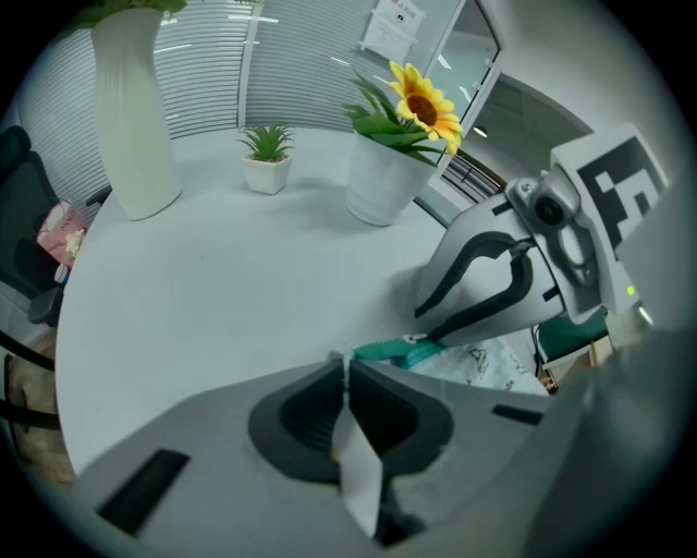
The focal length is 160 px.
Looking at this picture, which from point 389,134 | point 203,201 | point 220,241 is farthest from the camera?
point 203,201

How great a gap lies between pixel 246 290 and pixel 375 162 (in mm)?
167

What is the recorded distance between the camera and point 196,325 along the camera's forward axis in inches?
3.57

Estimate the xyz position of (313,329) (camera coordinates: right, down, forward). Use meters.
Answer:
(-0.025, 0.038, 0.118)

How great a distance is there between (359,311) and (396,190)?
0.13 meters

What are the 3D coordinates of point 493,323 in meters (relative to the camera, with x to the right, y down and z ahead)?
(0.101, 0.030, 0.088)

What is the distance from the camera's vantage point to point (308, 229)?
177mm

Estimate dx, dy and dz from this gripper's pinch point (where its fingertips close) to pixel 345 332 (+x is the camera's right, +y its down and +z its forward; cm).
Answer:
(-0.9, -1.1, 1.4)

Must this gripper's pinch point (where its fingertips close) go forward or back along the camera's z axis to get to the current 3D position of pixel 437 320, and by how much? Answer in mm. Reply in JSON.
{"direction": "forward", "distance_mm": 46}

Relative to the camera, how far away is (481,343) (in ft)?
0.39

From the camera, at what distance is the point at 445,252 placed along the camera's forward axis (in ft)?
0.37

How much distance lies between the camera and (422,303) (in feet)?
0.41

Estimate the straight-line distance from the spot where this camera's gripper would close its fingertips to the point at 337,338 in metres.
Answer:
0.02

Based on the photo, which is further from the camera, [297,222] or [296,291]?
[297,222]

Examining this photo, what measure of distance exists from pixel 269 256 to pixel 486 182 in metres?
2.98

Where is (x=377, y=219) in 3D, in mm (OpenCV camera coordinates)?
(39, -76, 202)

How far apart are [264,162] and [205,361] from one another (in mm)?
198

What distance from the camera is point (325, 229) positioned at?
0.18 m

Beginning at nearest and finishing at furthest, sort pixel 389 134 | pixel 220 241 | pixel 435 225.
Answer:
1. pixel 389 134
2. pixel 220 241
3. pixel 435 225

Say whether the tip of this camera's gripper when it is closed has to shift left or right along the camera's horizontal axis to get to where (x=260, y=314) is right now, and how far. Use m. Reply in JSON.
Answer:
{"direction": "left", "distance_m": 0.072}

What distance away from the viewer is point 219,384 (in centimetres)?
7.7

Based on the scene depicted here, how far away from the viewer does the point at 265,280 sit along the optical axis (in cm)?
12.8

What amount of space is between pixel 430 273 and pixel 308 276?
10.2 centimetres

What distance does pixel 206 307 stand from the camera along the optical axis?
10.0 centimetres

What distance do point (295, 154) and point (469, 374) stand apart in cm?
45.3

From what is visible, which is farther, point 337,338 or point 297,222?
point 297,222

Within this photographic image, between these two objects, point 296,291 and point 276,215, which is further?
point 276,215
